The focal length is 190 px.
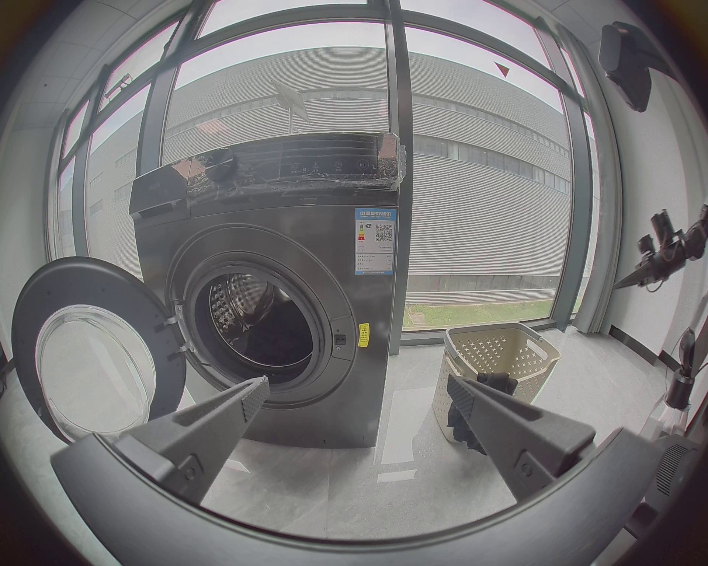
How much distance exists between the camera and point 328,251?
312mm

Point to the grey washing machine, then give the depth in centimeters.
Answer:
(294, 242), 30.7 centimeters

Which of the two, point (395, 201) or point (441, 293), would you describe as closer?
point (395, 201)

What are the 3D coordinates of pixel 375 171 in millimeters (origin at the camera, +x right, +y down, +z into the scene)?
(34, -171, 267)

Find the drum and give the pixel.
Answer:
[255, 328]

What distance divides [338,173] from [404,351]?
1.001 m

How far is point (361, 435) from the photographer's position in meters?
0.480

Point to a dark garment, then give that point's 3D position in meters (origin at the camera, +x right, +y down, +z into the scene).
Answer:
[501, 383], at (0.364, 0.249, 0.365)

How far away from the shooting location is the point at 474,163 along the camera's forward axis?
803 mm

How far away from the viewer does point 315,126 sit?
2.509ft

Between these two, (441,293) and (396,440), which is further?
(441,293)

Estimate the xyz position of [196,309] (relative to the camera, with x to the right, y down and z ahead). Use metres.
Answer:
(-0.354, 0.060, 0.357)

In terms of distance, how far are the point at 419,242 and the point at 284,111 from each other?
981mm

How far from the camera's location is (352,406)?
432 millimetres

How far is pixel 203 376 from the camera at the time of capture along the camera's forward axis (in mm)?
406

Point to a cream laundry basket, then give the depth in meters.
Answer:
[501, 346], 0.639 meters

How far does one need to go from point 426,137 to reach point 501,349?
101.8cm

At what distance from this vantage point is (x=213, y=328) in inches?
17.00

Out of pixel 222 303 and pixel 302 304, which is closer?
pixel 302 304

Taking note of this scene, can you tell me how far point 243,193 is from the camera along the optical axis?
270mm

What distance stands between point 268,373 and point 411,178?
34.86 inches
